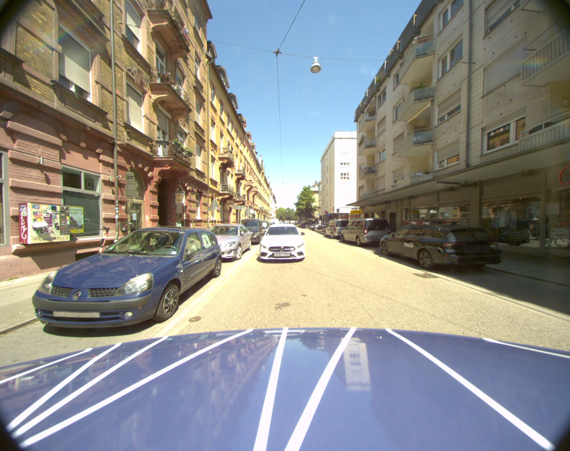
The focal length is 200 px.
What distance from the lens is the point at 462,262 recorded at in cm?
559

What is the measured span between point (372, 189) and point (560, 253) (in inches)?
643

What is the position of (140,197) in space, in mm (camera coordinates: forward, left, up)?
(9383, 6820, 1400)

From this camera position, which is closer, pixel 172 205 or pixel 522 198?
pixel 522 198

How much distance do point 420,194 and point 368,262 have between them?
29.3 ft

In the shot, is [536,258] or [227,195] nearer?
[536,258]

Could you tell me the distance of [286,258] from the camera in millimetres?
7656

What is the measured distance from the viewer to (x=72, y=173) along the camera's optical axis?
6256mm

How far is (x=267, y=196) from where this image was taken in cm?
7406

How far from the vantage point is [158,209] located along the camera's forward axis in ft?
36.6

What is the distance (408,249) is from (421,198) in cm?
916

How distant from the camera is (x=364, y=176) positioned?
21.0 meters

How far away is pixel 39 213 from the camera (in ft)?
16.8

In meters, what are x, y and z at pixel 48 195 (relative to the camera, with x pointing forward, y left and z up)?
(5.55, 6.60, 0.90)

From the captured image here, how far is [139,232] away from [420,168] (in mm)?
18224

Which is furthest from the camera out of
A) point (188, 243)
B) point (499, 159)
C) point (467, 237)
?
point (499, 159)

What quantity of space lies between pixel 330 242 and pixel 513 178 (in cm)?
1100

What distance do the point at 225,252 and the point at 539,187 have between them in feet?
39.9

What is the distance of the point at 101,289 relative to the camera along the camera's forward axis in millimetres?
2601

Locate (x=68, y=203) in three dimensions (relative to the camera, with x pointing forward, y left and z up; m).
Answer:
(6.17, 6.71, 0.76)

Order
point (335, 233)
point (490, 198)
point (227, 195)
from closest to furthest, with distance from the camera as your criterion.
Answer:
point (490, 198) < point (335, 233) < point (227, 195)

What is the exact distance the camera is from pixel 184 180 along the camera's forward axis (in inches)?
506

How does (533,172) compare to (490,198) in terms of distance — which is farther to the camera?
(490,198)
